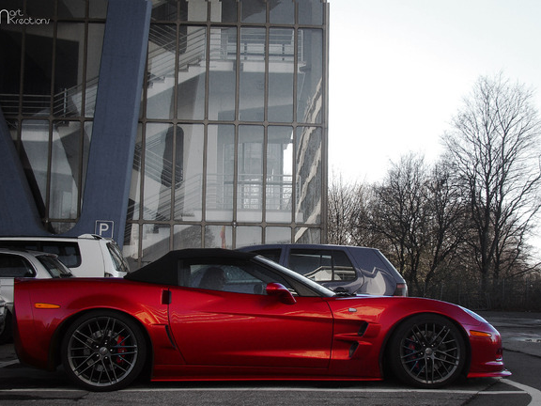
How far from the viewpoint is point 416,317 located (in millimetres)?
5671

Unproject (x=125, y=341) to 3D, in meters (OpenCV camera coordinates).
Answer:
(-1.20, 1.15, 5.52)

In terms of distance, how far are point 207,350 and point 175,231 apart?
15034 mm

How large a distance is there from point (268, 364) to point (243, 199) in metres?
15.2

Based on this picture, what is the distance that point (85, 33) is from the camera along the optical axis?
826 inches

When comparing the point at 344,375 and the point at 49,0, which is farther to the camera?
the point at 49,0

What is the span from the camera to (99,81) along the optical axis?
1953 centimetres

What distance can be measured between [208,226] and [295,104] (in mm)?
4649

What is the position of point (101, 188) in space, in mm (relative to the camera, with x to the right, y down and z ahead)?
(-4829, -417, 19116)

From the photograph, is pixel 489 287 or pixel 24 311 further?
pixel 489 287

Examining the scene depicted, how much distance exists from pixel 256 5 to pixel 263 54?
1.63 metres

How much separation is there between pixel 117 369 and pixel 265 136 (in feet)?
51.4

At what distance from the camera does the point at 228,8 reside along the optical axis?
2124 cm

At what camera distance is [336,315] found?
5581mm

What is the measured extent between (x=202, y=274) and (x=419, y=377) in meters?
2.05

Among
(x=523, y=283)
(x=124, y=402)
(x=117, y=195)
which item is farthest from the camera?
(x=523, y=283)

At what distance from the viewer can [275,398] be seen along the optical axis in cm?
509

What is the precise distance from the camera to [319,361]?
18.1 feet

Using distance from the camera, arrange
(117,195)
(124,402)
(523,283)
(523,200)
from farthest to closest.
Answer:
(523,200) → (523,283) → (117,195) → (124,402)

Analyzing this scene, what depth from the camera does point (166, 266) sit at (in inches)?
230

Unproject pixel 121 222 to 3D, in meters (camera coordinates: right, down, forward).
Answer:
(-4.31, 0.56, 19.31)

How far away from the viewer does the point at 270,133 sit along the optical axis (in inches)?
819
